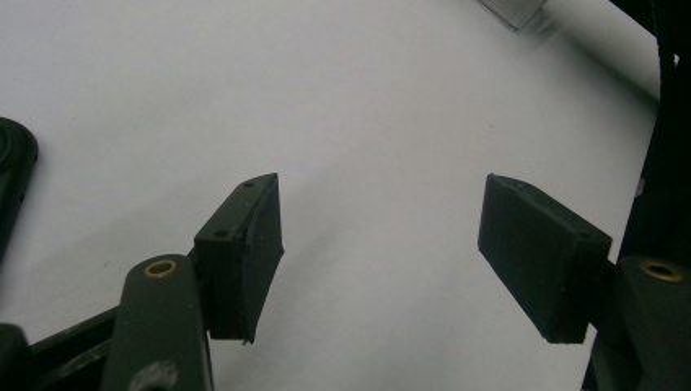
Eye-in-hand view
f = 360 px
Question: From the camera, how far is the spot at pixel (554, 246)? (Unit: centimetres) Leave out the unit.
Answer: 7.4

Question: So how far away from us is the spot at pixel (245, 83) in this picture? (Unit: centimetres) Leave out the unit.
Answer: 18.7

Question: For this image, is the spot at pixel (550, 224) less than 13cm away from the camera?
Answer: Yes.

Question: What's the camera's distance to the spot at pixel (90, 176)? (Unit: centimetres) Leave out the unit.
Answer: 14.0

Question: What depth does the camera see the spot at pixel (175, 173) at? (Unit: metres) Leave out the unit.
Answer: 0.152

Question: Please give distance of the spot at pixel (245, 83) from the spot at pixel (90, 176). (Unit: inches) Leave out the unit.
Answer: 3.4

